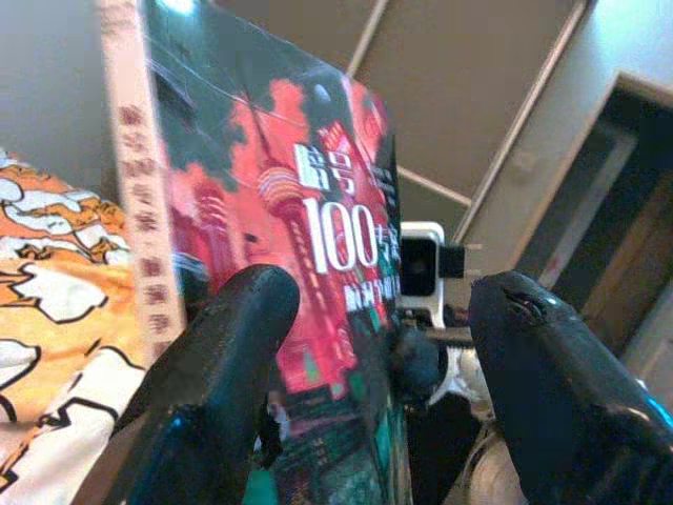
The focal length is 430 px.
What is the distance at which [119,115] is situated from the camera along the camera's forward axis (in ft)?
0.313

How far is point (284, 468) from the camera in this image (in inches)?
4.45

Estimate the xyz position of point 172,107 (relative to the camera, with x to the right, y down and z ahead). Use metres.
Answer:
(-0.040, -0.035, 0.101)

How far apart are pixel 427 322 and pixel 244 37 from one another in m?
0.198

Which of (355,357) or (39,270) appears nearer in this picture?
(355,357)

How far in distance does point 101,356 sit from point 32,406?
0.239 feet

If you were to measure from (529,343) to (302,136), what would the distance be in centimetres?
10.3

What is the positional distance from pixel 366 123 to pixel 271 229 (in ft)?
0.285

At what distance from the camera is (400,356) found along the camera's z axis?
0.605ft

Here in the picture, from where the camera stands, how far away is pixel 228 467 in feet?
0.220

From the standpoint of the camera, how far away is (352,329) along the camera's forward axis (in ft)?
0.510

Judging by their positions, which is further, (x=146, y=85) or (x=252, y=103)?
(x=252, y=103)

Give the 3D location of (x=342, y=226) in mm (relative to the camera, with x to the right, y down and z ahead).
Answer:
(1, -10, 158)

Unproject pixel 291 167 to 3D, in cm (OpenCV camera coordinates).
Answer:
(-1.5, -2.8, 13.8)

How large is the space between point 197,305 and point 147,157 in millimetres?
35

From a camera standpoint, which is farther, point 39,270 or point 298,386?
point 39,270

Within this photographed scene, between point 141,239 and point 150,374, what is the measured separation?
0.038 meters

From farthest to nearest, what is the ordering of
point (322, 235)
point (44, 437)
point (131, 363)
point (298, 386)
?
point (131, 363), point (44, 437), point (322, 235), point (298, 386)

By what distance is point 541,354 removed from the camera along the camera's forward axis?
0.068 metres

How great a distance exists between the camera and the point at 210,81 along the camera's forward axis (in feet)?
0.375

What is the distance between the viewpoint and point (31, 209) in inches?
32.58

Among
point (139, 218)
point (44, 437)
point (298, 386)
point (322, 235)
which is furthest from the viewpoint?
point (44, 437)

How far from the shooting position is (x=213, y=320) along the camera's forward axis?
0.258 feet
